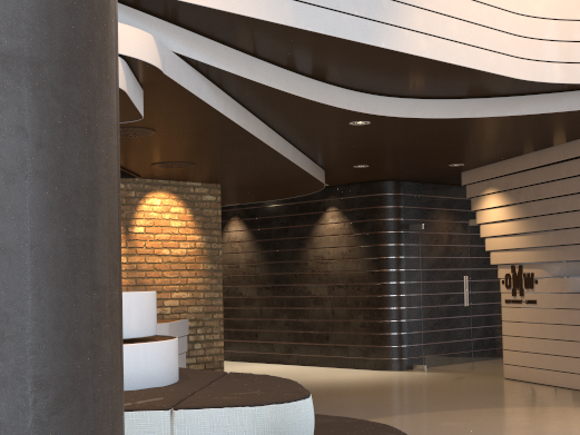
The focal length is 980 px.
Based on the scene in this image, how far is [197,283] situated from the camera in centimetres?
1194

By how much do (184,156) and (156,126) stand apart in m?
1.83

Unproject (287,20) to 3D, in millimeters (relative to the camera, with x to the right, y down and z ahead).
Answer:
(-14, -1231, 6176)

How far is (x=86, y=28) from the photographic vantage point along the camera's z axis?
946 millimetres

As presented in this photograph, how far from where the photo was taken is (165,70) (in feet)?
19.1

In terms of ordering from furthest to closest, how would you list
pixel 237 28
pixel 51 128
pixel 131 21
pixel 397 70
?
1. pixel 397 70
2. pixel 237 28
3. pixel 131 21
4. pixel 51 128

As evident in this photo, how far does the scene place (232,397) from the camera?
311 cm

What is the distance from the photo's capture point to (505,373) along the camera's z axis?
12.3 meters

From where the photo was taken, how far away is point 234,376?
12.5ft

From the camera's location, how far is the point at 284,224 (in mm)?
15327

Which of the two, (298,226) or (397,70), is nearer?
(397,70)

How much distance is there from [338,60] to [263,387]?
423 centimetres

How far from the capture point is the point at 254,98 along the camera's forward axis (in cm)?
763

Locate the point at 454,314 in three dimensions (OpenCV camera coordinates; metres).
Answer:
(2.25, 1.33, 13.39)

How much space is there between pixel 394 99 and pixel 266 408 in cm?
593

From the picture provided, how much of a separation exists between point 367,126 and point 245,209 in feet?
23.2

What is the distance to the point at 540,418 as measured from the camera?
8.77 meters

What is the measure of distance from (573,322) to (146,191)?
5.10 metres

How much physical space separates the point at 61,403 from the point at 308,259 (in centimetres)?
1405

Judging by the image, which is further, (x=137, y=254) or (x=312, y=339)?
(x=312, y=339)

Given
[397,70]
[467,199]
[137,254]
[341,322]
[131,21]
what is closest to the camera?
[131,21]

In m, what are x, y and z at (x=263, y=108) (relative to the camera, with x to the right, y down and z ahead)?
(-0.22, -0.89, 8.06)

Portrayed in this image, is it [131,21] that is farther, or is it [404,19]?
[404,19]
